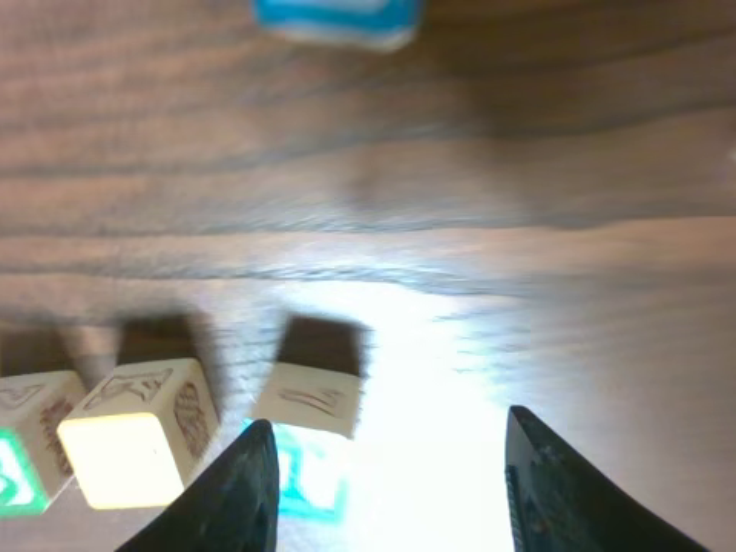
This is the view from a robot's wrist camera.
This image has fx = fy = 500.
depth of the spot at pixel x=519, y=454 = 86 millimetres
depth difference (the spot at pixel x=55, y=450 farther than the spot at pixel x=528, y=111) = 26 millimetres
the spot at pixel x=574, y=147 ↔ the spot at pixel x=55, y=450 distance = 175 millimetres
